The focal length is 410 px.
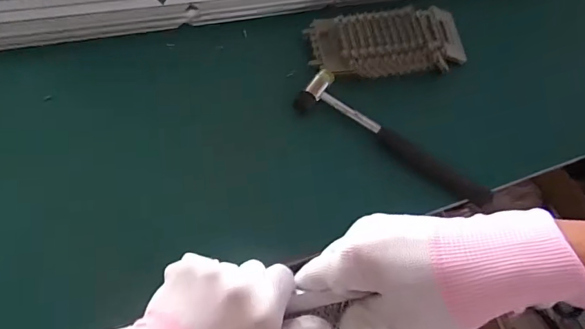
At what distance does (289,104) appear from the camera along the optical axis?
1.635ft

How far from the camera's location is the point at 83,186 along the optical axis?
0.56 meters

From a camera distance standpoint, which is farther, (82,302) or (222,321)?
(82,302)

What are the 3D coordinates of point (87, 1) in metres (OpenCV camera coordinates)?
(-0.266, -0.212, 0.489)

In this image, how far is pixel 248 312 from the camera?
0.809 feet

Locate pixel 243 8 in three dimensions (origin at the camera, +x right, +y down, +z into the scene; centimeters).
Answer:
(-6.9, -21.4, 54.7)

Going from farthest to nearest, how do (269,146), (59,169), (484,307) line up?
(59,169)
(269,146)
(484,307)

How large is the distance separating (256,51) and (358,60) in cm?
13.1

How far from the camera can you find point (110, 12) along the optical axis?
0.51 m

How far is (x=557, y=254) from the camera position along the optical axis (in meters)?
0.23

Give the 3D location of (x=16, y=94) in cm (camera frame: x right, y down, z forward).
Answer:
(-37.8, -9.5, 51.1)

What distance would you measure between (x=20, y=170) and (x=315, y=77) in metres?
0.41

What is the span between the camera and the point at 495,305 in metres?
0.23

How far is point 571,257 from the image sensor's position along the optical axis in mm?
221

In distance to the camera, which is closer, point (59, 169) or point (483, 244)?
point (483, 244)

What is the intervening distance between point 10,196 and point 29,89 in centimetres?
14.8

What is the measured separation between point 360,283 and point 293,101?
28.9 centimetres

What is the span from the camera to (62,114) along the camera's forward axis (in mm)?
542

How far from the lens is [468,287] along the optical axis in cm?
23.0

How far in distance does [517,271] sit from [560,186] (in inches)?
26.49

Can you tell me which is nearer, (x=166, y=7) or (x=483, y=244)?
(x=483, y=244)

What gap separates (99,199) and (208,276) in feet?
1.29

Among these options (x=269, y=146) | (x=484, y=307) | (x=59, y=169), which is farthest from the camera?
(x=59, y=169)
